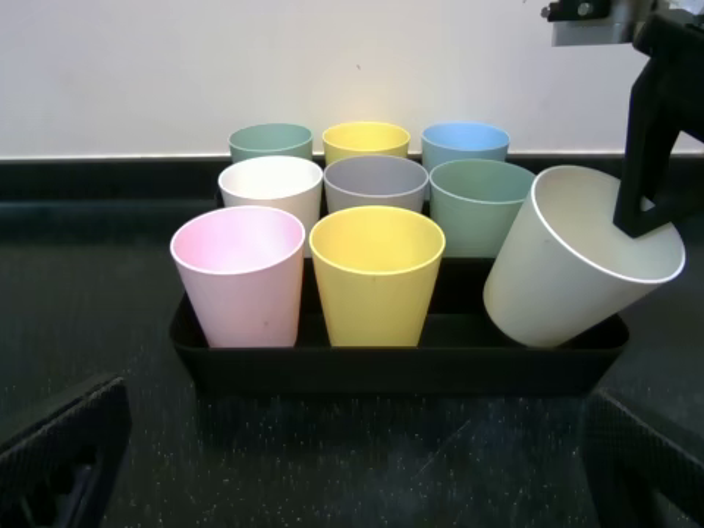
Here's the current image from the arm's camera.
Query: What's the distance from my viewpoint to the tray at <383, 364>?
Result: approx. 26.5 centimetres
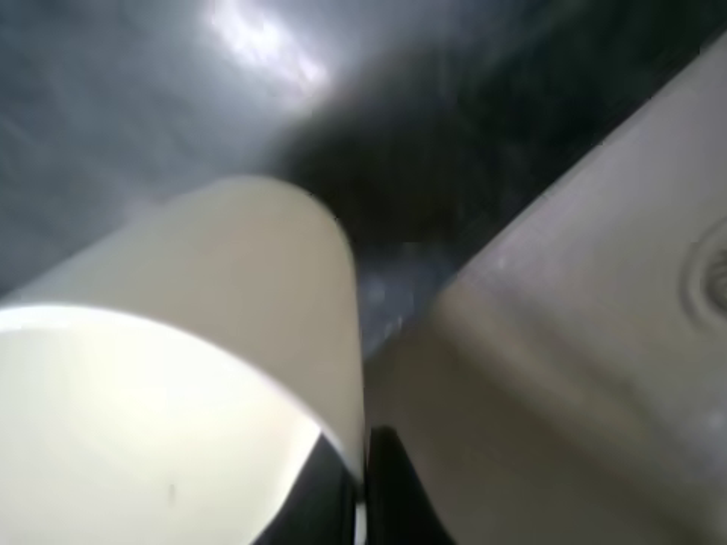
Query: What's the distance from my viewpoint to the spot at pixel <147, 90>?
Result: approx. 15.4 centimetres
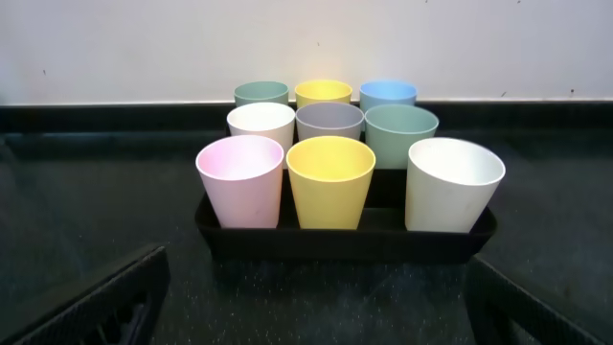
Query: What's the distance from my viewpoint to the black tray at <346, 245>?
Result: approx. 26.9 centimetres
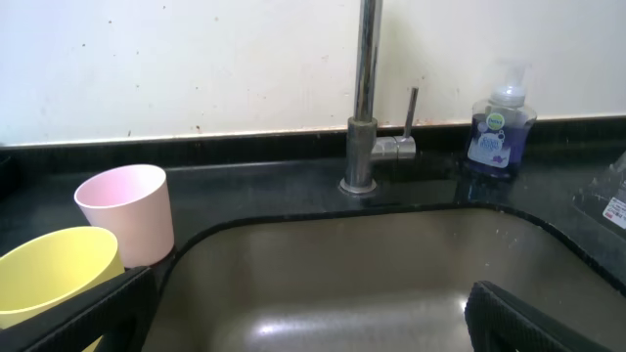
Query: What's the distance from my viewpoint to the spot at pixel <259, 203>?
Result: approx. 42.0 centimetres
